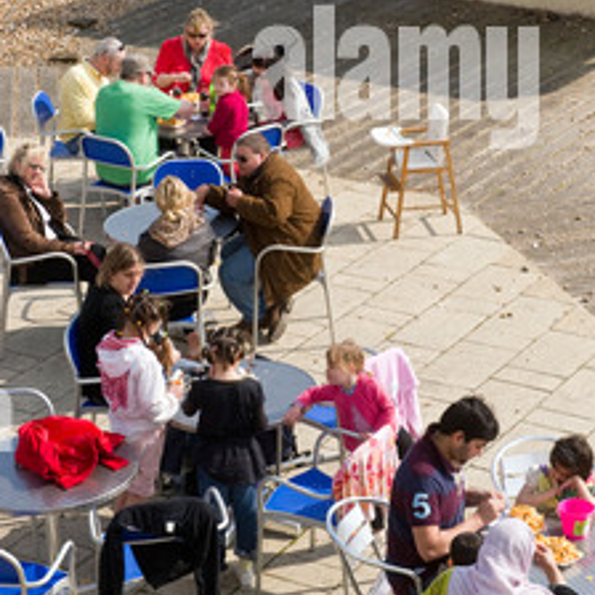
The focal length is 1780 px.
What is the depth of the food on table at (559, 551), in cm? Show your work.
Edge pixels: (544, 537), (573, 564)
Physical span ≈ 14.6 cm
Span in pixels = √((573 − 544)² + (564 − 537)²) = 40 px
Distance = focal length × physical span ÷ span in pixels = 1780 × 14.6 ÷ 40 = 649.7 cm
